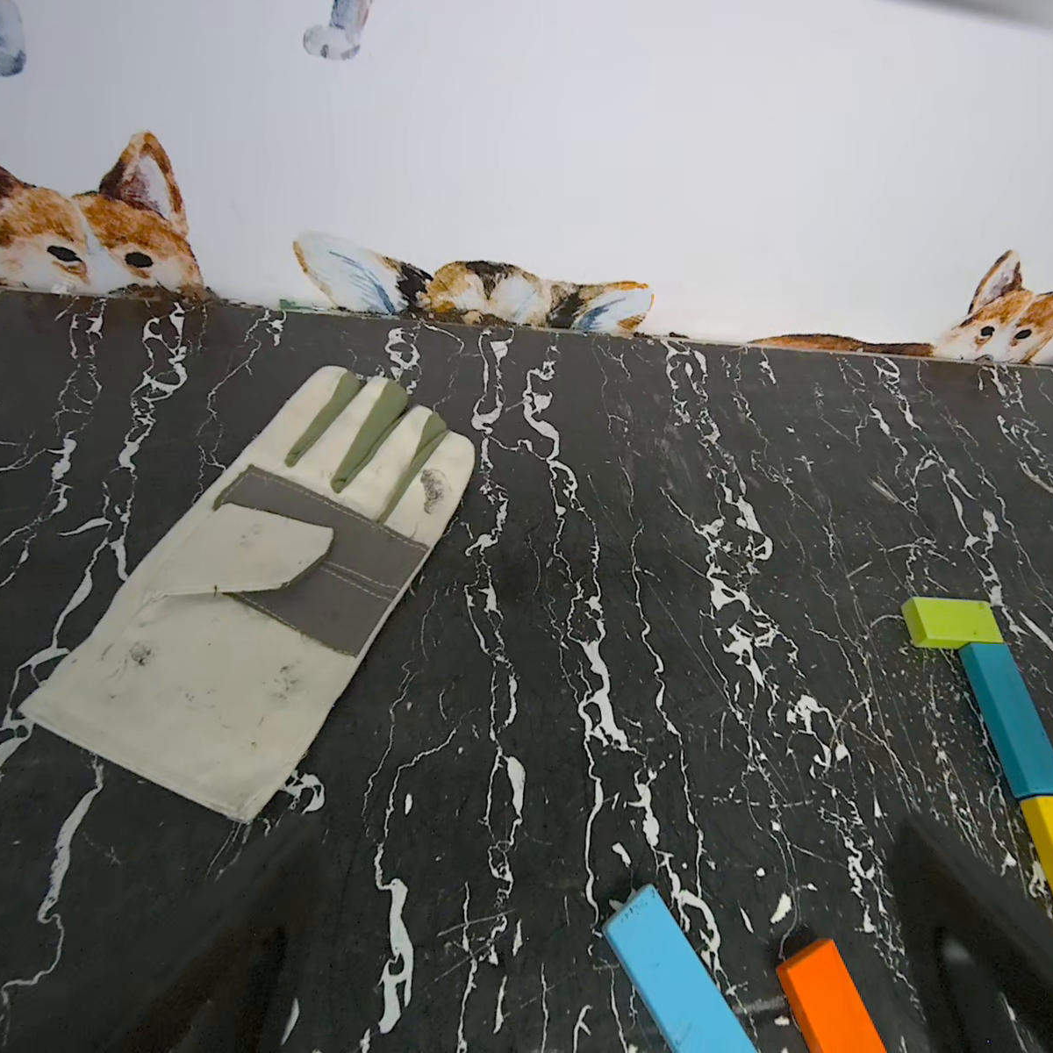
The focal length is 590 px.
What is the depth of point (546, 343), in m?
0.49
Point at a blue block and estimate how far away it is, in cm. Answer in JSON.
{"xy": [689, 1006], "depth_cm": 25.8}
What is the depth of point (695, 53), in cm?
39.1
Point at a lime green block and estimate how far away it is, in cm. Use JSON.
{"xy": [946, 623], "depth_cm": 40.2}
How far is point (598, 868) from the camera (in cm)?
29.3
